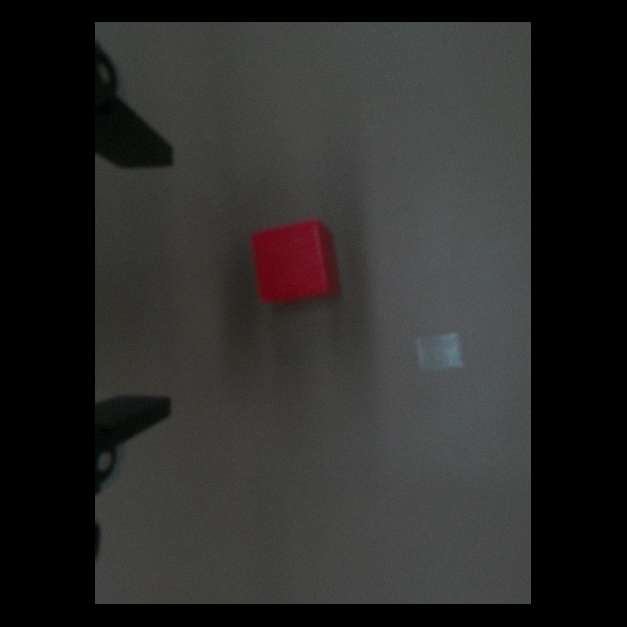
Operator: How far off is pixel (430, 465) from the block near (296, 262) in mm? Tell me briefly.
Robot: Around 181 millimeters.
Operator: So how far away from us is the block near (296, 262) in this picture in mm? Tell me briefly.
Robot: Roughly 266 millimeters.
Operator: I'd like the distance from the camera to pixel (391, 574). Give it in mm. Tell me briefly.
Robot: 301 millimeters, roughly.
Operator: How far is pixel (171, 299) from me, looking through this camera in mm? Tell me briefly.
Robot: 343 millimeters.
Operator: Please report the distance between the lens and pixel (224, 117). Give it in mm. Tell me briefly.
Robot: It's about 328 millimeters away.
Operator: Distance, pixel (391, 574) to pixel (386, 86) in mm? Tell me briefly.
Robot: Looks like 375 millimeters.
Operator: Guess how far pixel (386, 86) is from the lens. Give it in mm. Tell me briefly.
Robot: About 294 millimeters from the camera.
